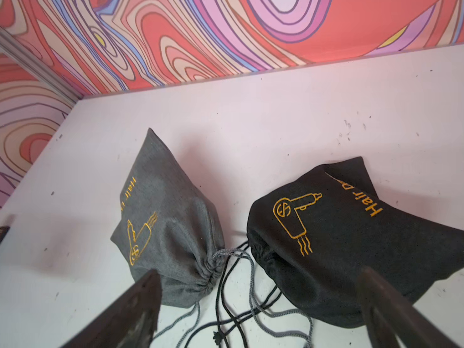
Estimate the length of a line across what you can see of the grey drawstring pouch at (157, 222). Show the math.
True size ≈ 20.6 cm
Endpoints: (125, 182), (211, 289)
Apparent size = √((211 − 125)² + (289 − 182)²) = 137 px
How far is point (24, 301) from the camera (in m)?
0.374
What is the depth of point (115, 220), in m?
0.405
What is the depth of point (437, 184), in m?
0.283
